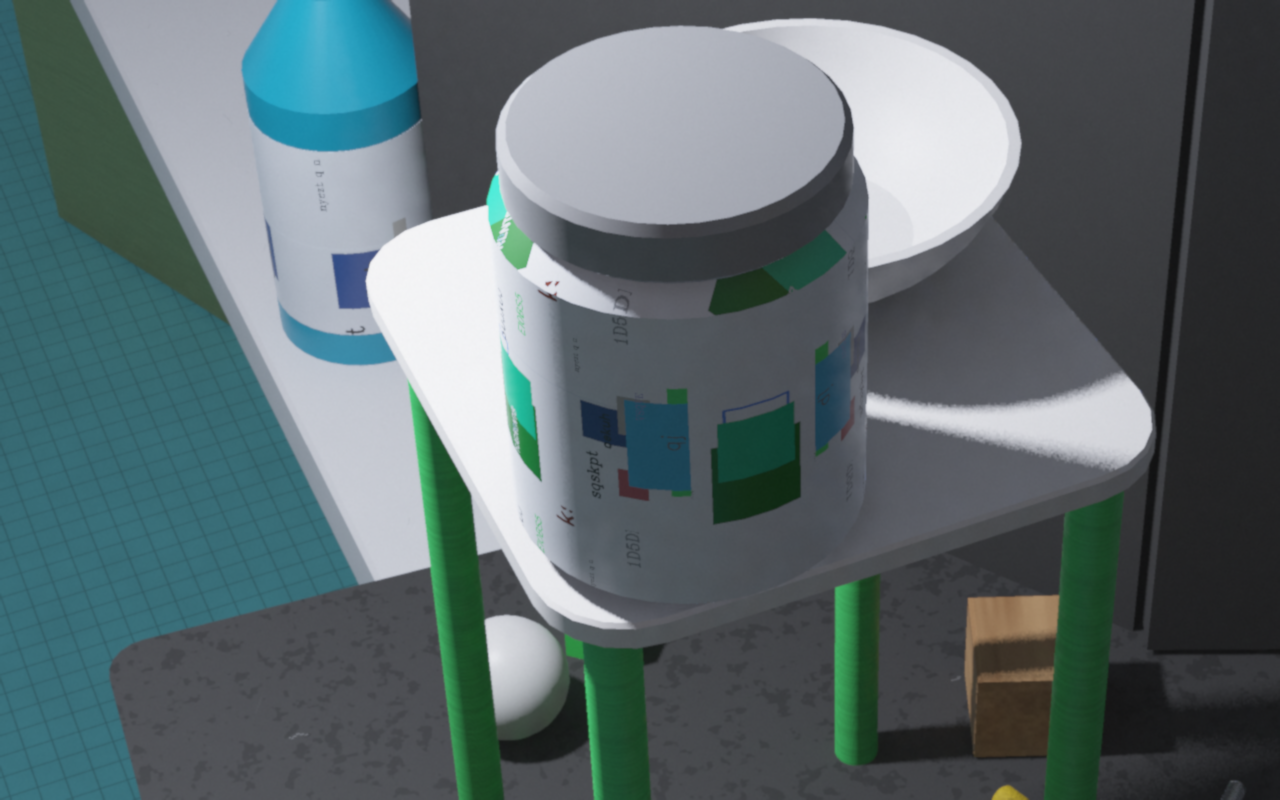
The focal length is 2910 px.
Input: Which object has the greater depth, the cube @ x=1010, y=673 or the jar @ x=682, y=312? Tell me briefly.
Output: The cube is the farther one.
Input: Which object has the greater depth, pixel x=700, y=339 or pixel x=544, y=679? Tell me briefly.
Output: Pixel x=544, y=679 is the farther one.
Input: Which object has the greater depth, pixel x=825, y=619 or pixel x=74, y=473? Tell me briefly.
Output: Pixel x=74, y=473 is the farther one.
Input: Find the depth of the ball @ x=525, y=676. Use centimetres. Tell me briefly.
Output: Somewhere near 91.7cm.
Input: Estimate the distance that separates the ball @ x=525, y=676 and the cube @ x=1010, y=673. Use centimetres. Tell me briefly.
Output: Around 15.2cm, point to point.
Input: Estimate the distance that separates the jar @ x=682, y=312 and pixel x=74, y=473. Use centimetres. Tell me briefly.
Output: Just about 173.6cm.
